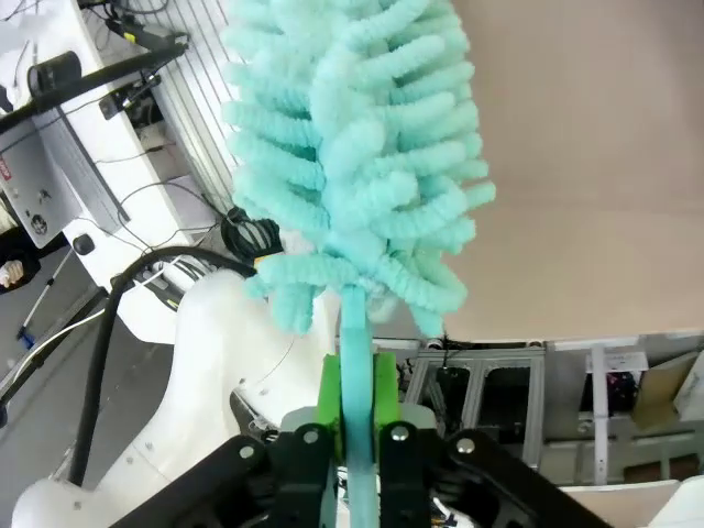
i need the depth for pixel (x=644, y=106)
=> 32.3 cm.
What depth does the camera see pixel (x=113, y=186) at?
=> 78.0 cm.
What's the depth to pixel (x=134, y=419)?
=> 212.7 cm.
Camera distance of pixel (x=37, y=466)?
=> 154.9 cm.
